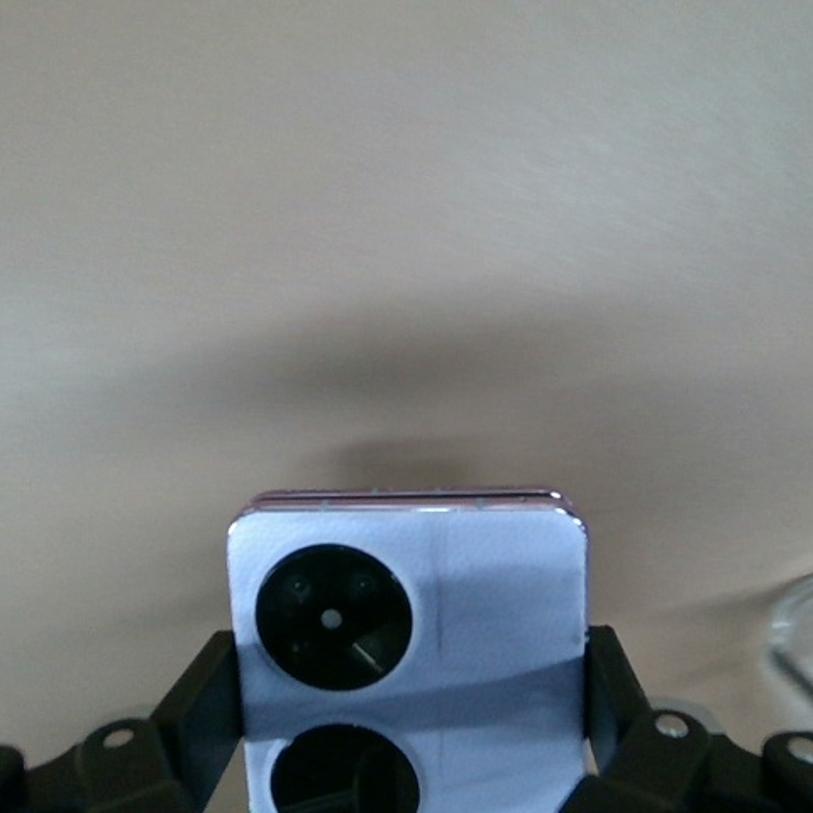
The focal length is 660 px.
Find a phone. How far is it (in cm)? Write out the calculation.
Position in the image: (410, 622)
Edges: (237, 651), (583, 651)
Apparent size = 583 - 237 = 346 px
Physical size ≈ 6.9 cm
Depth = focal length * physical size / apparent size = 660 * 6.9 / 346 = 13.2 cm
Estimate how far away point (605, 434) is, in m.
0.223
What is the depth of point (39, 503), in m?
0.242
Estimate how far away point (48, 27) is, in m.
0.211
